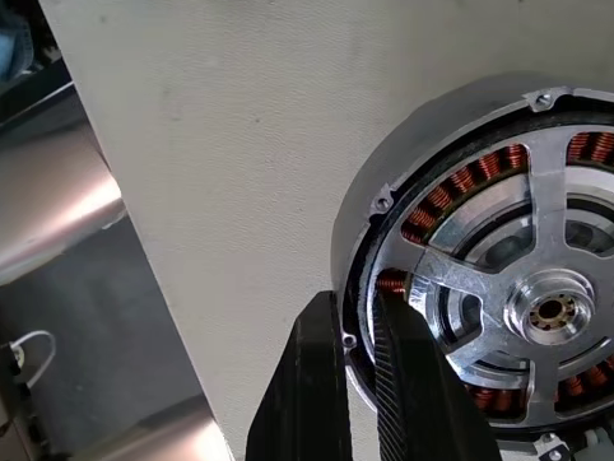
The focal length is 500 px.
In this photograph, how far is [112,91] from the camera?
0.583 ft

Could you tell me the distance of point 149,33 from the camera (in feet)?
0.566

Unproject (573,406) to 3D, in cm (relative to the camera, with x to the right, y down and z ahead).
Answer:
(5.7, 3.8, 10.8)

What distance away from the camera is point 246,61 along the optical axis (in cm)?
17.3

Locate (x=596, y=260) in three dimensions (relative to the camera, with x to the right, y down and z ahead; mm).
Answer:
(54, 6, 93)

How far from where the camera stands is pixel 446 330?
0.338ft

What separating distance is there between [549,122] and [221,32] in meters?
0.122

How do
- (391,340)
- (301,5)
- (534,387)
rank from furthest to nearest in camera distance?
(301,5) → (534,387) → (391,340)

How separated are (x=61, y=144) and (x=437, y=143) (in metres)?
0.355

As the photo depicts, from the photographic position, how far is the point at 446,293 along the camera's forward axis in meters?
0.101

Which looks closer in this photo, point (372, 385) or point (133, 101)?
point (372, 385)

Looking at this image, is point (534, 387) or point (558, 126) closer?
point (558, 126)

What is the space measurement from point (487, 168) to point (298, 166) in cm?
9.5

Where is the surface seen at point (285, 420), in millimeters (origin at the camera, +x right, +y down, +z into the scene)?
(-3, 25, 66)

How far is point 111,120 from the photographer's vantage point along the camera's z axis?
0.180m

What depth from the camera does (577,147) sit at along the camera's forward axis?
8.9 cm

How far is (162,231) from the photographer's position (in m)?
0.188

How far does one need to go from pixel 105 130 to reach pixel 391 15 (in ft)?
0.354

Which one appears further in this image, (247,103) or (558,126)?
(247,103)

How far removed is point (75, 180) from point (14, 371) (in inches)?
5.91

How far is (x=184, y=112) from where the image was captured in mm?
179

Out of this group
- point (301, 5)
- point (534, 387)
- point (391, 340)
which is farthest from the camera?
point (301, 5)
